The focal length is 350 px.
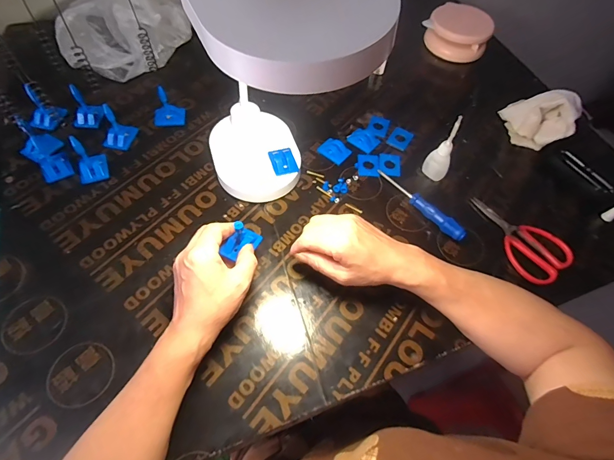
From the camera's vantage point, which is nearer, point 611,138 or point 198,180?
point 198,180

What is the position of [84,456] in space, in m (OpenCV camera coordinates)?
(-0.179, 0.182, 0.284)

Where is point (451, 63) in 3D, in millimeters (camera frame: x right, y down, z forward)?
(284, -326, 674)

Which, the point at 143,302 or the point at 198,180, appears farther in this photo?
the point at 198,180

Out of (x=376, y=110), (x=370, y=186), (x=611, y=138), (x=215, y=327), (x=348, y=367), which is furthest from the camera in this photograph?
(x=611, y=138)

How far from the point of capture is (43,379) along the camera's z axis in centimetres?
36.2

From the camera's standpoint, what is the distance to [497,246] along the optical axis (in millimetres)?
463

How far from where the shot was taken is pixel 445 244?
467 mm

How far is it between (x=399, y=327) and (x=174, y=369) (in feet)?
0.801

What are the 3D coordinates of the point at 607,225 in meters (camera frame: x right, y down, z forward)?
(0.434, -0.007, 0.488)

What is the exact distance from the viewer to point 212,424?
34.6 centimetres

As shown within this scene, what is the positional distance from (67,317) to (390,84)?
603 millimetres

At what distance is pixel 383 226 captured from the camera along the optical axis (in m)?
0.473

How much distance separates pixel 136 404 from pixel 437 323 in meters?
0.322

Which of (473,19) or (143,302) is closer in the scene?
(143,302)

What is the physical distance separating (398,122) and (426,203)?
7.20 inches

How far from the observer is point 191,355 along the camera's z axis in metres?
0.324

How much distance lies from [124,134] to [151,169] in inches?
2.81

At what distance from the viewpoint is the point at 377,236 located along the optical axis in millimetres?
380

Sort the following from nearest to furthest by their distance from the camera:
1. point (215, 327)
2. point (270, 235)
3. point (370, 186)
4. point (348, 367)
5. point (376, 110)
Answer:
point (215, 327), point (348, 367), point (270, 235), point (370, 186), point (376, 110)

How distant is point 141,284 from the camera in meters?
0.416

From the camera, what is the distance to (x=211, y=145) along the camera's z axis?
49.9 cm

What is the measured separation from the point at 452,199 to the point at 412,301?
0.582 ft
